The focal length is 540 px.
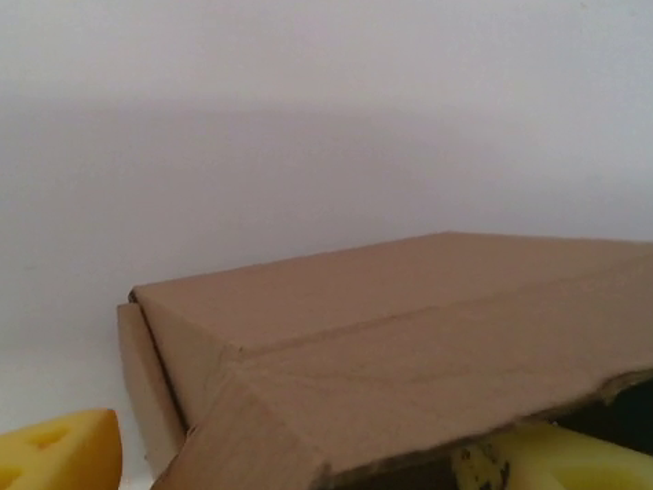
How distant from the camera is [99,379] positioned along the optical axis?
0.601 feet

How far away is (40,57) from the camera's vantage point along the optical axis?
19.9 centimetres

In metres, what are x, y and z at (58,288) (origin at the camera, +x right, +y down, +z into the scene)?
(-0.095, 0.015, 0.184)

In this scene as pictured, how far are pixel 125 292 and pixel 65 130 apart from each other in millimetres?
67

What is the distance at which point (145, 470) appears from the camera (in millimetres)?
183

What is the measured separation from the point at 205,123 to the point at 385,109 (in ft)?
0.308

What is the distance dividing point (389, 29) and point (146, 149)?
5.86 inches

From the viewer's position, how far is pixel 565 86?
0.337 metres

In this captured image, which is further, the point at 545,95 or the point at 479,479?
the point at 545,95

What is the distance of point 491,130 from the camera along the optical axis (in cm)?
29.9

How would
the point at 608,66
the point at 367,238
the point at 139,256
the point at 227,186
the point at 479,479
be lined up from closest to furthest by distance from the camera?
the point at 479,479 < the point at 139,256 < the point at 227,186 < the point at 367,238 < the point at 608,66

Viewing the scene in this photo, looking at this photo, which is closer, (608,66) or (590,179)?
(590,179)

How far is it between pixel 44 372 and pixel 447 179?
20.1 centimetres

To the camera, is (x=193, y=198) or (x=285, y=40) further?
(x=285, y=40)

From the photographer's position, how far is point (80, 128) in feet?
0.657

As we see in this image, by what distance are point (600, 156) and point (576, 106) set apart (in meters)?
0.033

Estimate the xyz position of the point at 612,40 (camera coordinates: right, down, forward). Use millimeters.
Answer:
(189, -136, 371)

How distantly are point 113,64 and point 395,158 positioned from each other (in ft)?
0.444

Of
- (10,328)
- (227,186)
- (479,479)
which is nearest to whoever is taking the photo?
(479,479)

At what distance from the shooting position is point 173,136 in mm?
217

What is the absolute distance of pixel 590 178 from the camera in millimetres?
326

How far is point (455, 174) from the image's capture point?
0.280 metres

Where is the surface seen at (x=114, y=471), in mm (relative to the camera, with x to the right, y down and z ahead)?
(-38, 40, 93)
